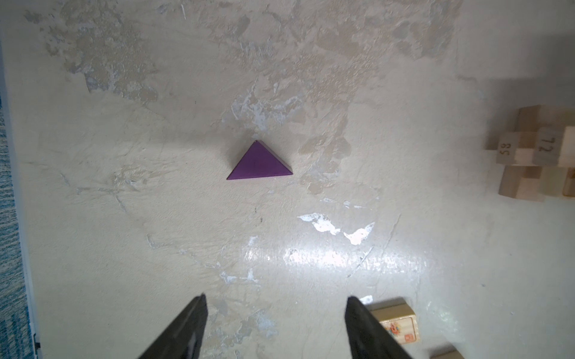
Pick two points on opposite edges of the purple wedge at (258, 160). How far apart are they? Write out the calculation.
Physical size ≈ 2.9 cm
Endpoints: (257, 140), (260, 177)
Size in pixels = √((260 − 257)² + (177 − 140)²) = 37 px
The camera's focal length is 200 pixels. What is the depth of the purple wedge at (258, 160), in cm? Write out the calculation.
Distance from the camera = focal length × physical size / size in pixels = 200 × 2.9 / 37 = 15.7 cm
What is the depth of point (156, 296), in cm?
22.3
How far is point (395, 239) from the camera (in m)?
0.200
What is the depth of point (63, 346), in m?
0.239
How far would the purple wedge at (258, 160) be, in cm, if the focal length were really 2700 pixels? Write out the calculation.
Distance from the camera = focal length × physical size / size in pixels = 2700 × 2.9 / 37 = 211.6 cm
